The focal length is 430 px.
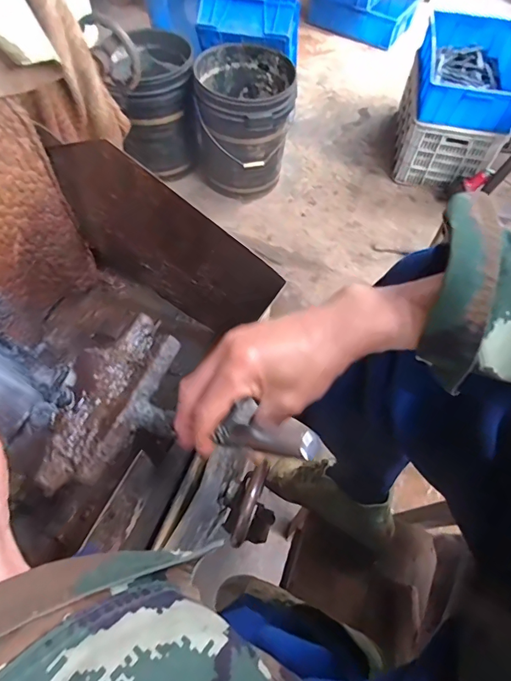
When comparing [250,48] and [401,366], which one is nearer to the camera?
[401,366]

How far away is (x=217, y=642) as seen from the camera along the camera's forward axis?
205 millimetres

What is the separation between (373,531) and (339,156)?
5.979 ft

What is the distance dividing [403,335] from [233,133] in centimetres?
146.7

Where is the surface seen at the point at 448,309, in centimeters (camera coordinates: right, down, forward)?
(12.3, -2.0, 27.1)

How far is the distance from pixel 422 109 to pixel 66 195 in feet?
5.17

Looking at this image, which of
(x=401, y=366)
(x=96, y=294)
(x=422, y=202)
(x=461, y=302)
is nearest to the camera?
(x=461, y=302)

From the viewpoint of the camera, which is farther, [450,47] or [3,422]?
[450,47]

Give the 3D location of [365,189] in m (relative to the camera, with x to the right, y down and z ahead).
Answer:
(0.491, -0.672, 1.898)

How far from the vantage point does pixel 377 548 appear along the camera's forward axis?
26.58 inches

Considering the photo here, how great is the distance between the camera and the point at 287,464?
2.499 ft

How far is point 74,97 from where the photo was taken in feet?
1.83

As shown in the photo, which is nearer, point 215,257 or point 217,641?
point 217,641

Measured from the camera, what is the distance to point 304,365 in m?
0.29

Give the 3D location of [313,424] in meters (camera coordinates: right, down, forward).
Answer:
(0.083, 0.120, 0.613)

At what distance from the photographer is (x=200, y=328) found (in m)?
0.61

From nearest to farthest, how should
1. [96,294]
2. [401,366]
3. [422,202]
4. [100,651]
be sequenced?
[100,651]
[401,366]
[96,294]
[422,202]

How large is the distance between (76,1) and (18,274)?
161.2 centimetres

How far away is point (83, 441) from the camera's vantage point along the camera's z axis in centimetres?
36.5

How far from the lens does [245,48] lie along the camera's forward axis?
63.77 inches

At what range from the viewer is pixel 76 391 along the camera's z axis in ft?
1.26

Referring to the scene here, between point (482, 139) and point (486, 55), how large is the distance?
0.48 meters

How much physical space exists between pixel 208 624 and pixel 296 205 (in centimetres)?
178.0
